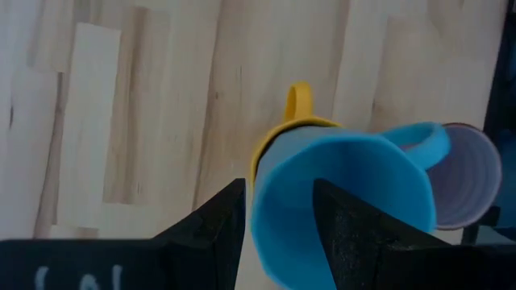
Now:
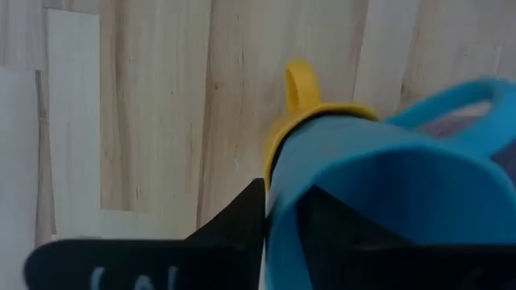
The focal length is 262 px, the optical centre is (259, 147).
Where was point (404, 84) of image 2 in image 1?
[374, 102]
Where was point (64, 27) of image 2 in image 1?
[89, 38]
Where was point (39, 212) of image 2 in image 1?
[43, 202]
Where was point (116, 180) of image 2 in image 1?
[120, 174]
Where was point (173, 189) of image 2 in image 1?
[172, 185]
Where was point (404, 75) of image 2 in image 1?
[374, 95]
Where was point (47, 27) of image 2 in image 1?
[75, 37]
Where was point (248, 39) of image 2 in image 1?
[246, 58]
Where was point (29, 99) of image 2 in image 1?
[49, 97]
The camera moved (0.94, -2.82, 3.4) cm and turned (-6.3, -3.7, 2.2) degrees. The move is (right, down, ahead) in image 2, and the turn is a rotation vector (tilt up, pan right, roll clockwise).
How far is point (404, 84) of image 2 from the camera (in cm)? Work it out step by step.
Same point in image 1: (374, 102)
Lens distortion: small
With the camera's turn undone = (374, 102) rotated by (6.3, 3.7, -2.2) degrees = (396, 65)
Shift in y = 65 - 84 = -19 px
Pixels from centre = 65 - 147 = -82 px
Depth = (focal length * move down - pixels from centre * move ahead) / shift = (262 * (-2.82) - (-82) * 3.4) / (-19) = (-738.84 - (-278.8)) / (-19) = -460.04 / (-19) = 24.2 cm
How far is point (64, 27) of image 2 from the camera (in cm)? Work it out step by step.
Same point in image 1: (89, 38)
Lens distortion: small
With the camera's turn undone = (89, 38) rotated by (6.3, 3.7, -2.2) degrees = (100, 14)
Shift in x = 100 - 64 = 36 px
Pixels from centre = 100 - 259 = -159 px
Depth = (focal length * move right - pixels from centre * move ahead) / shift = (262 * 0.94 - (-159) * 3.4) / 36 = (246.28 - (-540.6)) / 36 = 786.88 / 36 = 21.9 cm
